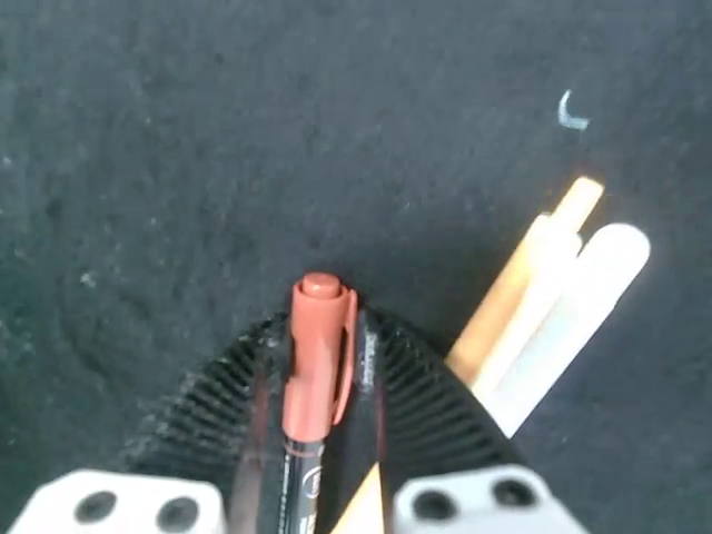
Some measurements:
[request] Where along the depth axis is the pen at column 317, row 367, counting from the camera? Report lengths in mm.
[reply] Approximately 116 millimetres
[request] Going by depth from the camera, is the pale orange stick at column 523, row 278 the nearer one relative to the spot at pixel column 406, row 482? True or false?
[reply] False
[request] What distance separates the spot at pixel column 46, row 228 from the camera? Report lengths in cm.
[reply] Approximately 11.4 centimetres
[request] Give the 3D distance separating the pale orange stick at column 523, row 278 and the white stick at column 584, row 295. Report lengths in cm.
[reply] Approximately 1.5 centimetres
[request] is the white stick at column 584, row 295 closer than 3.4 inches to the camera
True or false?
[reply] False
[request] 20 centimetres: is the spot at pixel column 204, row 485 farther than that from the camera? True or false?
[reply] False
